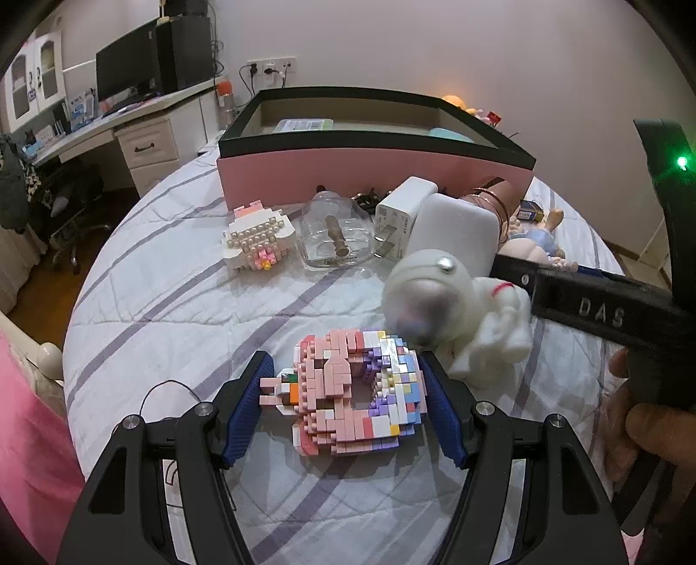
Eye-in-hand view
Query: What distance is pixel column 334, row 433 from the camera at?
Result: around 8.3 centimetres
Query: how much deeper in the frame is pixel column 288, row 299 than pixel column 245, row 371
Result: around 4.4 centimetres
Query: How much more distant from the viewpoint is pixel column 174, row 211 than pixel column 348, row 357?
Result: around 8.7 centimetres
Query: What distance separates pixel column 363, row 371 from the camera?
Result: around 10.7 centimetres
